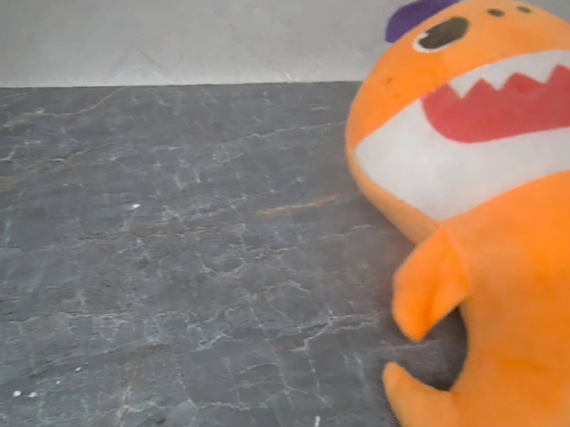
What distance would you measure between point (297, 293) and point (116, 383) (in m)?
0.100

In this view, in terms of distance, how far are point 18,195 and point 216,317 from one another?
0.569 ft

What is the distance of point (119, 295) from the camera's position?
238mm

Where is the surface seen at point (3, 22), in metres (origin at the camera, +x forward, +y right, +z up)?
(0.419, -0.253, 0.158)

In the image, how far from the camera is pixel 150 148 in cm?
34.4

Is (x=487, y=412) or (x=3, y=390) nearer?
(x=487, y=412)

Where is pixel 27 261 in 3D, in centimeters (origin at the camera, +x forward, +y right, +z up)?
(25.6, -15.1, -2.7)

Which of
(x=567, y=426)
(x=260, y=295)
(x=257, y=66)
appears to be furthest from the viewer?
(x=257, y=66)

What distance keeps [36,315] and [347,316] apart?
16.0 cm

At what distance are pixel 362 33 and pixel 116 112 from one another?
0.220 metres

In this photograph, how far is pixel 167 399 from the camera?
193 mm

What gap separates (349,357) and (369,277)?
5.1 centimetres

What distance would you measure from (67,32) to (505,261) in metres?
0.404

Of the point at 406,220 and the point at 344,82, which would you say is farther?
the point at 344,82

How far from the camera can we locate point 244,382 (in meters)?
0.201

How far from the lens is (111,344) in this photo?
0.214 metres

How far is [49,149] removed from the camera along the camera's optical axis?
0.343m

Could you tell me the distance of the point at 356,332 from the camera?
0.736 feet

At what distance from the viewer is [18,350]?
0.689ft

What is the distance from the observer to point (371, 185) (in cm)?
23.7

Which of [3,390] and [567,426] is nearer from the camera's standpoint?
[567,426]

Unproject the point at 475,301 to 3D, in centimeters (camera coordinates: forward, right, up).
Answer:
(19.8, 7.8, -3.6)

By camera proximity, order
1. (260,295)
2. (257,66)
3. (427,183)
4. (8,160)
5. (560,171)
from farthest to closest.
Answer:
(257,66) → (8,160) → (260,295) → (427,183) → (560,171)
